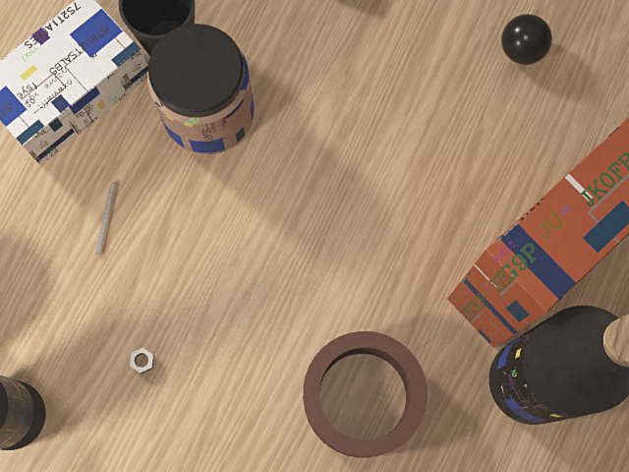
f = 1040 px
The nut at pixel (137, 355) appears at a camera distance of 91.3 centimetres.
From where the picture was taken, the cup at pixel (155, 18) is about 97.5 centimetres away.
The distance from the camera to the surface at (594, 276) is 93.6 centimetres.
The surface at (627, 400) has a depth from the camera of 91.2 centimetres.
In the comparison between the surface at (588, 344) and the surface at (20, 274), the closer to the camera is the surface at (588, 344).
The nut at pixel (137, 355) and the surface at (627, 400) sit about 43.0 centimetres from each other.
